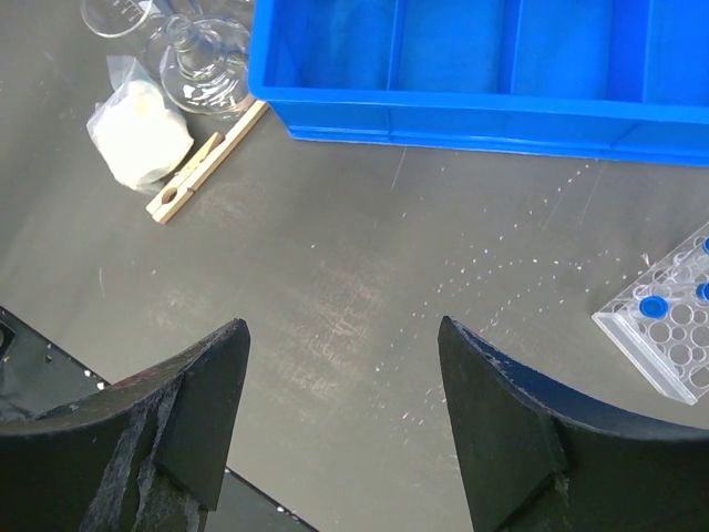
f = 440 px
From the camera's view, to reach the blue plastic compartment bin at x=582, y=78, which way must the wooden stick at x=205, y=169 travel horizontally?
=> Right.
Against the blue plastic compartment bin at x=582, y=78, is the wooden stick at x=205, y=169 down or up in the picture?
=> Down.
